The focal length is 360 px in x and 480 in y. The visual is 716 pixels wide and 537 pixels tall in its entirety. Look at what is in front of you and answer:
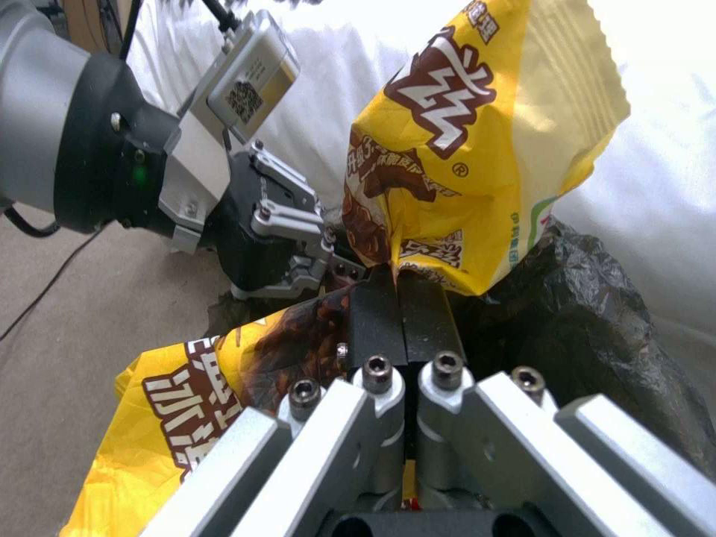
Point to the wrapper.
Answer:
(477, 148)

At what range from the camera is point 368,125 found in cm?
12.0

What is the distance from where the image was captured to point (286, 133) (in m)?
0.52

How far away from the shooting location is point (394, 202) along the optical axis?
12.8cm

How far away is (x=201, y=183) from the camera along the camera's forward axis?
0.18 meters

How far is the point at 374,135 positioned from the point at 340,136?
14.87 inches

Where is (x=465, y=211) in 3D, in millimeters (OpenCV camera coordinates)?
(36, -14, 122)

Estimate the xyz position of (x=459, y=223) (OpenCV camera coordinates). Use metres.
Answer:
(0.035, -0.012, 0.124)

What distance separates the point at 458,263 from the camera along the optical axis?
0.13 meters

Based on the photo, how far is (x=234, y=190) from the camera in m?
0.20

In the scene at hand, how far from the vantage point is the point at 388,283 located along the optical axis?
0.436 ft

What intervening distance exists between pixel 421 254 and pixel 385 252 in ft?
0.05

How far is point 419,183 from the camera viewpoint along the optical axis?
0.12 metres
